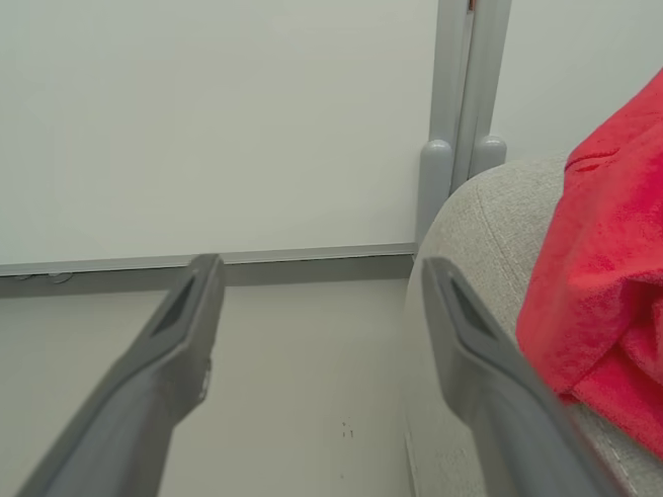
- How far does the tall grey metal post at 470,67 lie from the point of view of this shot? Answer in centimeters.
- Around 58.4 cm
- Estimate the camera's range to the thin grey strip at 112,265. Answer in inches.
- Around 28.3 in
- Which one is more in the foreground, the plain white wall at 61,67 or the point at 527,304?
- The point at 527,304
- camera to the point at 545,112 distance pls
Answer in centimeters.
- Around 61.8 cm
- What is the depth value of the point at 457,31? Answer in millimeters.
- Around 557 mm
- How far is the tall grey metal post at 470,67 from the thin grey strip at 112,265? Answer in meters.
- Around 0.558 m
